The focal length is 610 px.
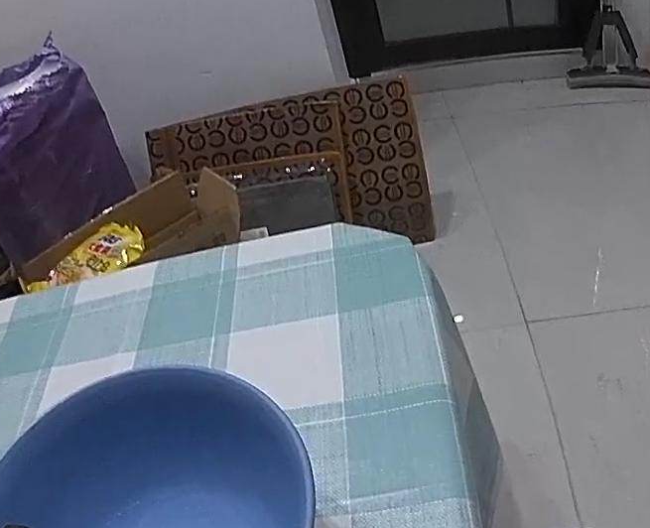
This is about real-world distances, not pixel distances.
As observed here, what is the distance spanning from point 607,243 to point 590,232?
4.5 cm

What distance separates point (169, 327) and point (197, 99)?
0.750 meters

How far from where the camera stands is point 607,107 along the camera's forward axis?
4.901ft

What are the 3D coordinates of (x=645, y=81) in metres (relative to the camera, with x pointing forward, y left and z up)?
(1.536, -0.914, 0.557)

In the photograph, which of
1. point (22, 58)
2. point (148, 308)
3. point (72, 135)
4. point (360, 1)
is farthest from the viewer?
point (360, 1)

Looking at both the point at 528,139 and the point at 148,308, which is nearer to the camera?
the point at 148,308

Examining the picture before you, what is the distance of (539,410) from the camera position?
0.823 m

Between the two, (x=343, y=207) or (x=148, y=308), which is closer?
(x=148, y=308)

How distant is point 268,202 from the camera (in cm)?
105.2

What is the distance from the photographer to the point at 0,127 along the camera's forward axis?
74.8 cm

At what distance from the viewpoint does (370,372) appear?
0.363m

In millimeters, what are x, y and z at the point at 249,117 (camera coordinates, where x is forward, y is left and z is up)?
(1066, 131, 264)

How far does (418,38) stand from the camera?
1670 millimetres

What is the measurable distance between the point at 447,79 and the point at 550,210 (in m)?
0.685

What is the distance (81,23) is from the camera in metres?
0.978

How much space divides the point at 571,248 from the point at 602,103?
26.49 inches

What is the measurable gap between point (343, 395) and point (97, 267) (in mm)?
585

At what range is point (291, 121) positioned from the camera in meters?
1.065

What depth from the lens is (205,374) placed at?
273mm

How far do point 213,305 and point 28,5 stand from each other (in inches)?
33.01

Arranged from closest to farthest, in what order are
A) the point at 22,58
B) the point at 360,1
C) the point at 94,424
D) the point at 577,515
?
the point at 94,424, the point at 577,515, the point at 22,58, the point at 360,1

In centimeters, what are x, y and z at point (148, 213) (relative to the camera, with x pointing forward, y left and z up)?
(96.0, 28.3, 8.6)

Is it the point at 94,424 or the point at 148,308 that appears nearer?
the point at 94,424
